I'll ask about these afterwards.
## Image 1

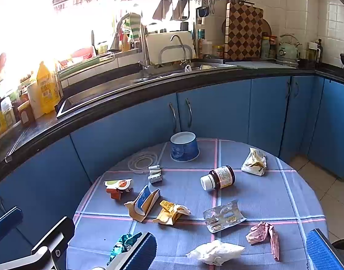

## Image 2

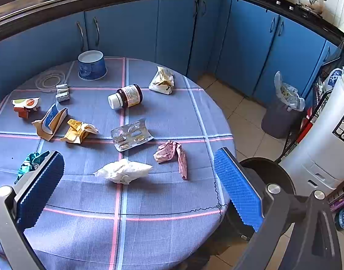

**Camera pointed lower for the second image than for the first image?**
yes

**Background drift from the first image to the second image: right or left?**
left

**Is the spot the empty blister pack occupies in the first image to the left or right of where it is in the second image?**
right

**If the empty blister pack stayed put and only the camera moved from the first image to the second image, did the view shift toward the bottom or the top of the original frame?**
the bottom

